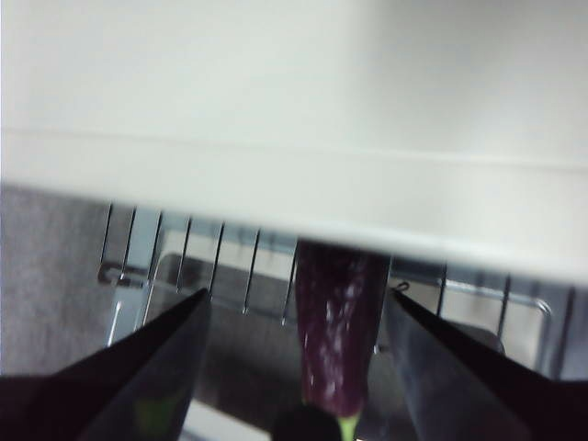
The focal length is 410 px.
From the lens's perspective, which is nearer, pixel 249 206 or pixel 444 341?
pixel 249 206

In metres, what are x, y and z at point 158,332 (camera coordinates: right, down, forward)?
(-0.034, 0.027, 0.098)

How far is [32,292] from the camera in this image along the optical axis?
422 mm

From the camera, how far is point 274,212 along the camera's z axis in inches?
2.30

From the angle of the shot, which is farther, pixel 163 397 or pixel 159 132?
pixel 163 397

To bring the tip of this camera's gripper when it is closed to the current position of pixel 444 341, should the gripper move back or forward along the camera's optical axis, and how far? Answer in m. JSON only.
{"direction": "back", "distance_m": 0.036}

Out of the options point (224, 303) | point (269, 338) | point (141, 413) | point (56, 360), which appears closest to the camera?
point (141, 413)

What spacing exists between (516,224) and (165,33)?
6.2 cm

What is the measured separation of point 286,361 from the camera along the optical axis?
0.28m

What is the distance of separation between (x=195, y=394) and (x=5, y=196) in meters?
0.33

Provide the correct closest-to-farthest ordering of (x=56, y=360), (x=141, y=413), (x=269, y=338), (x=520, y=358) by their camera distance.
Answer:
(x=141, y=413)
(x=520, y=358)
(x=269, y=338)
(x=56, y=360)

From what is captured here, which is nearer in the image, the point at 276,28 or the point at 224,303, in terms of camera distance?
the point at 276,28

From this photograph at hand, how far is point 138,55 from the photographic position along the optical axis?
7.3cm

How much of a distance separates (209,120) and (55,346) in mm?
421

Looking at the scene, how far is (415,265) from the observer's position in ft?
0.79

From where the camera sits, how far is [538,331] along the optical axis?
8.46 inches

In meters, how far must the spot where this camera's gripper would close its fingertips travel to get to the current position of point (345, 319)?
0.03

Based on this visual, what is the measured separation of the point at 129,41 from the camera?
0.07 meters

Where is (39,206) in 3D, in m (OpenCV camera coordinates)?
(-0.272, -0.013, 0.432)

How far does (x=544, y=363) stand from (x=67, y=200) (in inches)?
16.37

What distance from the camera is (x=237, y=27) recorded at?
2.51 inches

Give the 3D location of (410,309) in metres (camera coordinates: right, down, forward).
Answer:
(0.030, 0.025, 0.115)

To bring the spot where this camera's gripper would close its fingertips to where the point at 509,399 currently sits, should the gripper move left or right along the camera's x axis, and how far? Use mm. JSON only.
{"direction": "right", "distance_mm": 37}

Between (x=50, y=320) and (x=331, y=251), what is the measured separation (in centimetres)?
36.8

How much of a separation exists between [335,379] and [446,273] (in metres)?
0.11

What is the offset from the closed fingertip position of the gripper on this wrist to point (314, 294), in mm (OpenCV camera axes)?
(5, 2, 20)

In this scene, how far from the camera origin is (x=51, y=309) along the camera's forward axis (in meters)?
0.41
